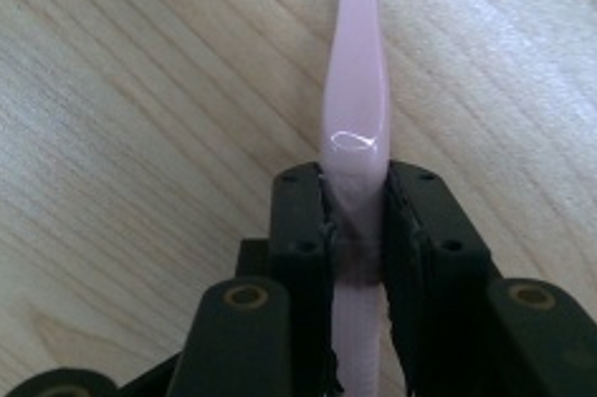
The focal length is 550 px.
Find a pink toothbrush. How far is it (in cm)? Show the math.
Location: (355, 102)
Endpoints: (322, 177), (385, 177)
Size in the image = 385 - 322 = 63 px
Physical size ≈ 1.1 cm
Depth = focal length * physical size / size in the image = 550 * 1.1 / 63 = 9.6 cm
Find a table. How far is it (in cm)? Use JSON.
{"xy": [24, 64], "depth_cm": 11.8}
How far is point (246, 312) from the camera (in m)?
0.07
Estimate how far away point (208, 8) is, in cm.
11.3
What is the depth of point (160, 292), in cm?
12.7
